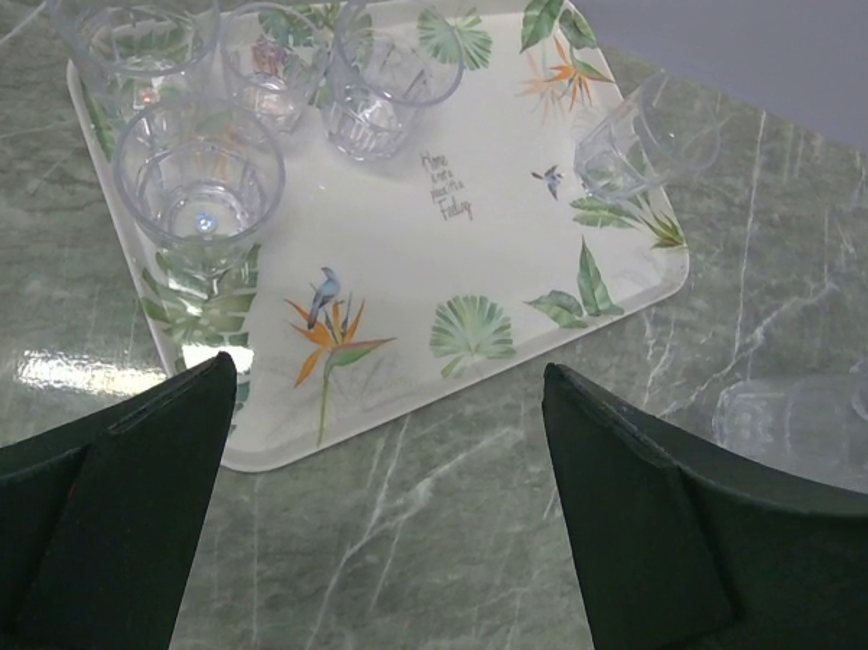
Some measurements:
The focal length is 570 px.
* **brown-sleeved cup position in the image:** Not in view.
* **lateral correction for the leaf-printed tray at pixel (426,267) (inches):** right by 0.6
